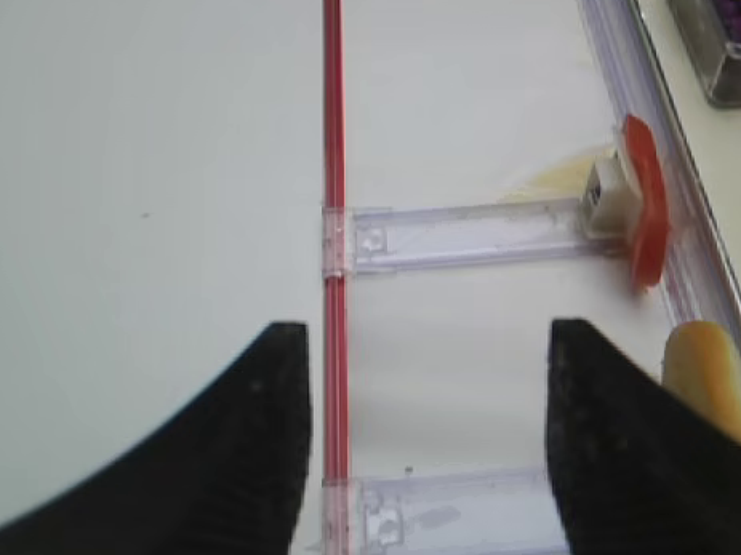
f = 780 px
Estimate the distance from the fingertips to the red strip at (335, 291). Use cm. Reply in plain English.
Answer: The gap between the jaw tips and the red strip at (335, 291) is about 26.9 cm.
